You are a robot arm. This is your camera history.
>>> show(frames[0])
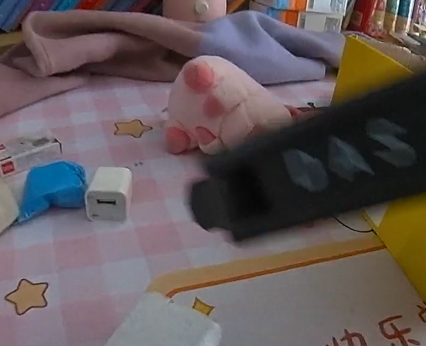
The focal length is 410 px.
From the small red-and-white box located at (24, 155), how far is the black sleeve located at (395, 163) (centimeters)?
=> 29.8 centimeters
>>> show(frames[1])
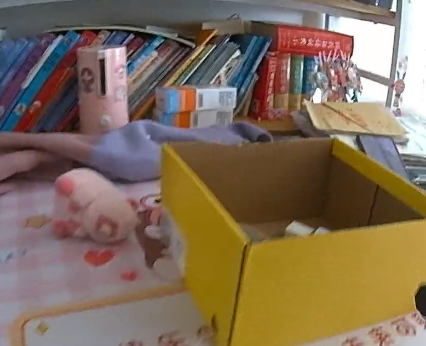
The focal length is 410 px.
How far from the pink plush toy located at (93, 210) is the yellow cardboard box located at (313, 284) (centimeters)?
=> 25.6 centimeters
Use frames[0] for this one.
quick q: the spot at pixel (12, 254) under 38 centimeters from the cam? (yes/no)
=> yes
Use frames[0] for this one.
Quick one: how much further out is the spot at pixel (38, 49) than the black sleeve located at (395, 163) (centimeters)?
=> 31.8 centimeters
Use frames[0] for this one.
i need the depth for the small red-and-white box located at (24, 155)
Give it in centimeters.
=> 29.8 centimeters
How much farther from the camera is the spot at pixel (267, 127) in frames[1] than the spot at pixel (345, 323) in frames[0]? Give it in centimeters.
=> 62.9 centimeters
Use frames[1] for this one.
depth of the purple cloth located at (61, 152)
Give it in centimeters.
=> 58.8 centimeters
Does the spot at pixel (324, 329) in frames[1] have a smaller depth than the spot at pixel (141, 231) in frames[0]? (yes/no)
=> no
